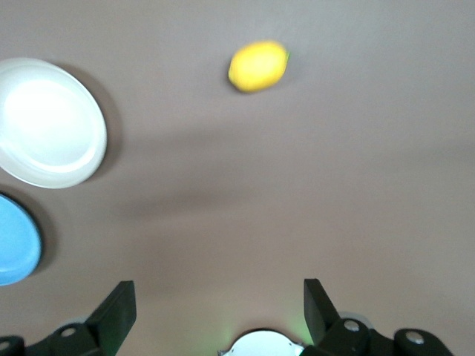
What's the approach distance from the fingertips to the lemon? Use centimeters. ~24.9 cm.
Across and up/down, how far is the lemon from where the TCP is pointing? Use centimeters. Right: 3.9 cm, up: 18.6 cm.
